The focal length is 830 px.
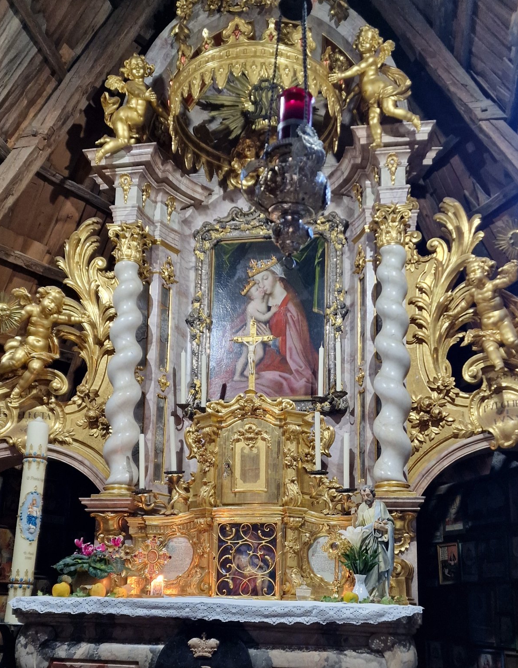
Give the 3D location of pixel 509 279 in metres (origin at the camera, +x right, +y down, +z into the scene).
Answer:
(2.06, -0.44, 6.83)

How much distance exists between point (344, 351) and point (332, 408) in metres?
0.57

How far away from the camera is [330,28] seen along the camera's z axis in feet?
25.3

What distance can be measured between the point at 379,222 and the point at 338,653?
3.60 metres

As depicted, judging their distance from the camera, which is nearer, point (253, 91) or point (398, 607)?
point (398, 607)

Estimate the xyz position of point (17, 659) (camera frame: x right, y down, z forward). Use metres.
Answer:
(-1.48, 1.99, 5.10)

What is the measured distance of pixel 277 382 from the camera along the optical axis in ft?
24.1

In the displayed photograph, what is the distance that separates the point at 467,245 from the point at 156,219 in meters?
2.84

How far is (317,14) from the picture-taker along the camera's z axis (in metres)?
7.85

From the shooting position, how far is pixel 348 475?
20.9 feet

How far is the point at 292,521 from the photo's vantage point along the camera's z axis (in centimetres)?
606

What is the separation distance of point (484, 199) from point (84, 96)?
3.85m

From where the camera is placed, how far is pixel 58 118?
752 cm

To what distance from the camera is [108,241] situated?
29.2 feet

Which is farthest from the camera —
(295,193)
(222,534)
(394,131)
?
(394,131)

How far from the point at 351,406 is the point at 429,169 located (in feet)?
8.63

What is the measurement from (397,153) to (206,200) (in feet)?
6.55

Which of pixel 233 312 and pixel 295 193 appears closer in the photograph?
pixel 295 193

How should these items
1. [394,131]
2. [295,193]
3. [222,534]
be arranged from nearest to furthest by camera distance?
[295,193] → [222,534] → [394,131]

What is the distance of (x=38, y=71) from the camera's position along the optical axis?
758 cm

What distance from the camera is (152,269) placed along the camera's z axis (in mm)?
7544

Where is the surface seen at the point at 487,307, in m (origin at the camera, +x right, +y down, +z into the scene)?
(1.88, -0.22, 6.83)

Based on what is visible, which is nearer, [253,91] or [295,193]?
[295,193]
